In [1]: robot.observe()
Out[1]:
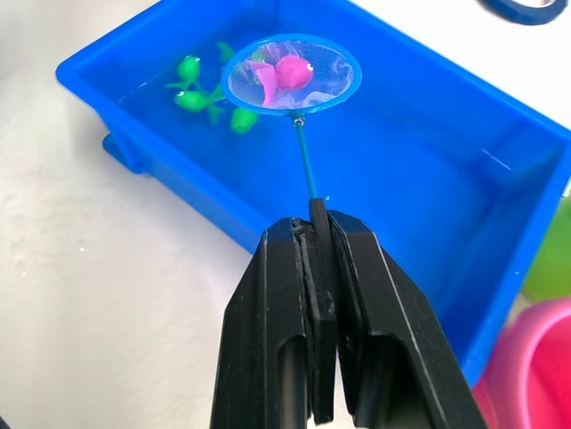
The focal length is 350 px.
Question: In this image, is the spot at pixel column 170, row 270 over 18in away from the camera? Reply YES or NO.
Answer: NO.

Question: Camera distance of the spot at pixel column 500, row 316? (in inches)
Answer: 7.3in.

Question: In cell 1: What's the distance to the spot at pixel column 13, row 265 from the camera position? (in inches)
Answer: 9.6in.

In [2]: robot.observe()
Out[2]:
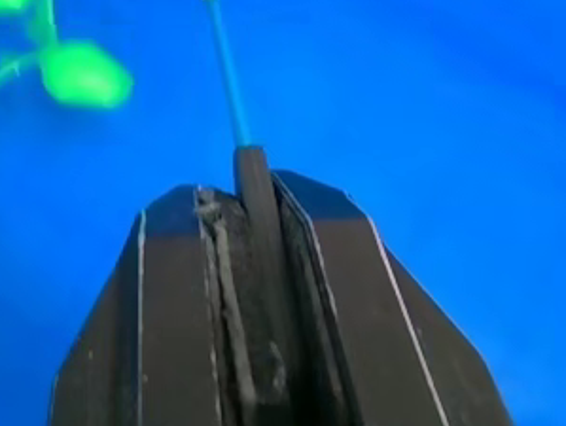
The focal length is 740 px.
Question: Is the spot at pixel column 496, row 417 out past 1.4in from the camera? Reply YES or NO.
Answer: YES.

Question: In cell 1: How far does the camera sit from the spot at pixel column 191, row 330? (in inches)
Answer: 9.4in.

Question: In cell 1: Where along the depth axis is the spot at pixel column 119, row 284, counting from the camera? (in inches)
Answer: 9.7in.

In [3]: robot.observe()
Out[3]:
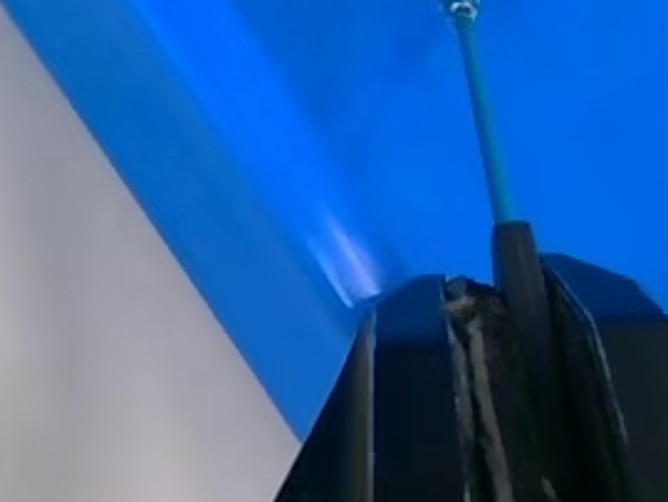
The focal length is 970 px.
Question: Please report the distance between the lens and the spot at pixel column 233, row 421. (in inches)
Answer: 6.9in.

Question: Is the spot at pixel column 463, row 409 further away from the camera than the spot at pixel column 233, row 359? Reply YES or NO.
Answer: NO.

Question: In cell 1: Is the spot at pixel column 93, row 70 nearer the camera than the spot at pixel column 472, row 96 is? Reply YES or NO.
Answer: YES.

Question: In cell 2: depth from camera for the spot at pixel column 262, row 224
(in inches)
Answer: 3.2in.

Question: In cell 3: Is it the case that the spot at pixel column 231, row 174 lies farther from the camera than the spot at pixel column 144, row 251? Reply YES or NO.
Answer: NO.

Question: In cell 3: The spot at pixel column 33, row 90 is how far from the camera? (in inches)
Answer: 7.0in.

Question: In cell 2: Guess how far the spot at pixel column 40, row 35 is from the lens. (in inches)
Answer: 8.1in.

